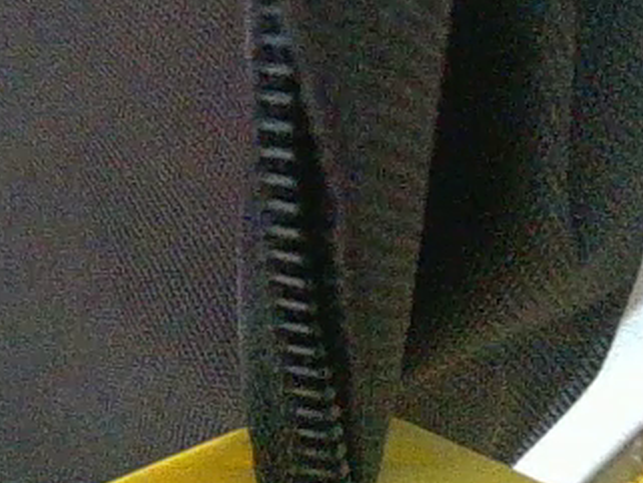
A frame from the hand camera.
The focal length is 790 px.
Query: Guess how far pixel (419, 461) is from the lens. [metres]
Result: 0.081 metres.
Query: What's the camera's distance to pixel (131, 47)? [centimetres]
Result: 15.1 centimetres.
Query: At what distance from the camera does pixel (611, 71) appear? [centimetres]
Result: 10.5 centimetres.
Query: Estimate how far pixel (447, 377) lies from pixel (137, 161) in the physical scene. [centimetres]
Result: 7.4 centimetres.
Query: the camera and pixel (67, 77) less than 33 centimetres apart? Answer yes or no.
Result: Yes.
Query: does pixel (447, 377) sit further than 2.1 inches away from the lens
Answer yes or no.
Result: Yes.
